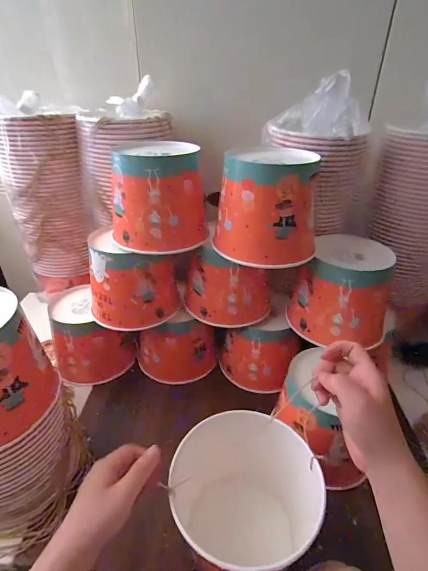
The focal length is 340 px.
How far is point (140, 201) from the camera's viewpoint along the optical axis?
0.476m

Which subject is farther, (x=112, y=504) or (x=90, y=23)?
(x=90, y=23)

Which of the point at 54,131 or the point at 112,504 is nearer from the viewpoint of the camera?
the point at 112,504

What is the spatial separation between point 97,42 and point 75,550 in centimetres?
201.1

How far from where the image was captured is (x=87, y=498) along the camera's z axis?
31.6 cm

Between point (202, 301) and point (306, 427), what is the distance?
0.249 meters

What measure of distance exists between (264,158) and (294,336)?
298 mm

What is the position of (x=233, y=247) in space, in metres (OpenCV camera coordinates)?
(0.028, -0.054, 0.477)

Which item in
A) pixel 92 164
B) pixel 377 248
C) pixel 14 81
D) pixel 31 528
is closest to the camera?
pixel 31 528

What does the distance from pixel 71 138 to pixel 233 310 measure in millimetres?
421

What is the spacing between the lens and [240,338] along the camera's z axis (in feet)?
1.998

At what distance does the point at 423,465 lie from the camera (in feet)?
1.810

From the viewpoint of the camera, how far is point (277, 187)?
1.408 feet

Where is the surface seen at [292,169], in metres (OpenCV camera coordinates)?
(0.098, -0.145, 0.422)

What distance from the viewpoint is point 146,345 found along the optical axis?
2.095ft

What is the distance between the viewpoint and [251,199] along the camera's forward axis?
0.438 meters

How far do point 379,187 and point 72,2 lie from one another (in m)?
1.693

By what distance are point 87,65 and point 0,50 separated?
0.417 m

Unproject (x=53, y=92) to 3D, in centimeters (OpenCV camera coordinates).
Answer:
(-80.2, -96.5, 168.4)

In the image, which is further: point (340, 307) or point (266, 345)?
point (266, 345)

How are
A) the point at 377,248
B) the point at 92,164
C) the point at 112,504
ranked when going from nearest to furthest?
the point at 112,504 → the point at 377,248 → the point at 92,164

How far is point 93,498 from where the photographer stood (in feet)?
1.039

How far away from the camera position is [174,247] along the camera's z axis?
20.28 inches
